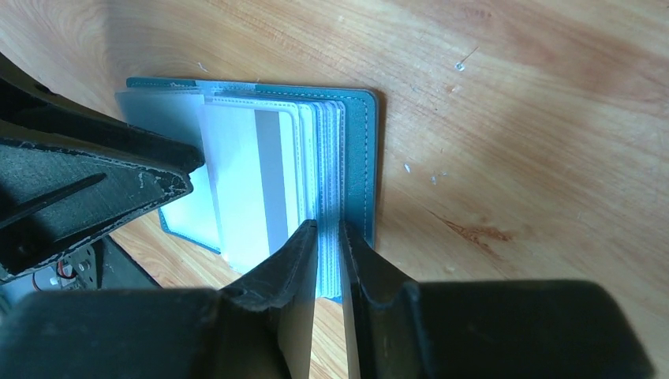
the surface at (667, 159) distance from viewpoint: 9.0 cm
the surface at (341, 257) camera depth: 13.4 cm
the surface at (180, 218) distance to camera: 21.2 cm
3D distance between the surface at (341, 257) and the surface at (667, 159): 10.3 cm
depth gap the surface at (217, 199) vs the surface at (375, 148): 4.2 cm
lens-to-surface at (465, 205) distance: 12.3 cm
the surface at (602, 279) z-depth: 10.8 cm
straight-line distance the surface at (217, 199) to the surface at (465, 205): 11.8 cm
